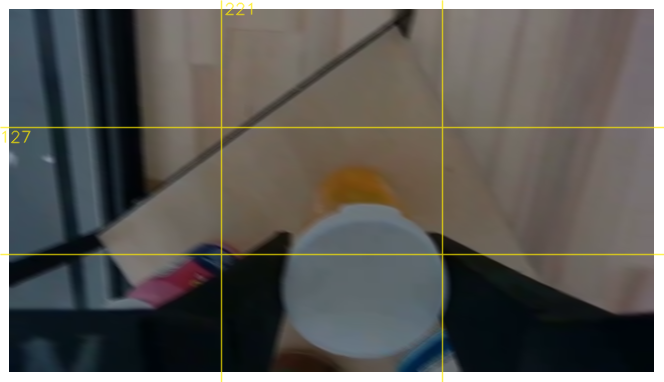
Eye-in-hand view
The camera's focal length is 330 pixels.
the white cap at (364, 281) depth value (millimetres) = 86
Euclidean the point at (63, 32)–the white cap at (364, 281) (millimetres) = 235
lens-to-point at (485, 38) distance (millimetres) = 171
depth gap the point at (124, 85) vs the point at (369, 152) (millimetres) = 52
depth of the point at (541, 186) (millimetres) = 182
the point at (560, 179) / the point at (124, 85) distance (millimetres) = 265
